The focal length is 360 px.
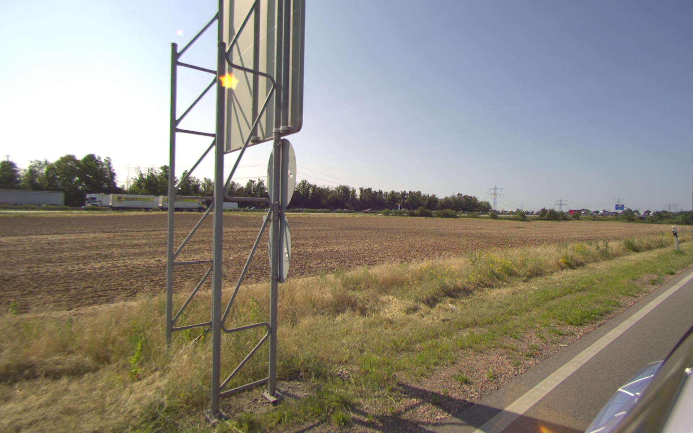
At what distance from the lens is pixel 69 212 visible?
60213mm

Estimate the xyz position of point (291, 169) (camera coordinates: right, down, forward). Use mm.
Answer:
(-435, -352, 3059)

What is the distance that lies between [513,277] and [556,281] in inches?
38.6

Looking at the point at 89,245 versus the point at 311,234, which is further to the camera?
the point at 311,234

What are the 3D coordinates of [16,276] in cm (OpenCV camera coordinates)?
(-776, 146, 854)

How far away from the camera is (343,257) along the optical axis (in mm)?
12706

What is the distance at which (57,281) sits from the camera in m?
8.12

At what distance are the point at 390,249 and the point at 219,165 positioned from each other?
12215mm

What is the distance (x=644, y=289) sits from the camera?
7400 mm

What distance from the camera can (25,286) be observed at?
25.2 feet

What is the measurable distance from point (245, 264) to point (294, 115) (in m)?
8.52

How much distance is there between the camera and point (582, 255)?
1235 cm

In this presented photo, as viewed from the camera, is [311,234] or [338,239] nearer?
[338,239]

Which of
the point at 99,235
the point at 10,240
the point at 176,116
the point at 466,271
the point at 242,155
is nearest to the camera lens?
the point at 242,155

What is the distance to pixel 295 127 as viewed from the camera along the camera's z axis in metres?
2.98

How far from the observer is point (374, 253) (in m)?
14.1

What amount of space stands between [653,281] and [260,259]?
10.5 meters

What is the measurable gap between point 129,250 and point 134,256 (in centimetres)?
174

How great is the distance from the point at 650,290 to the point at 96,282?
11.9 meters

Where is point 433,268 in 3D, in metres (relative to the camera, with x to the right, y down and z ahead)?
(2.22, 1.31, 8.70)

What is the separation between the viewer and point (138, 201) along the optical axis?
239 ft

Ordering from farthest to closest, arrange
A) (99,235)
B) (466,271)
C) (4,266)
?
(99,235) → (4,266) → (466,271)
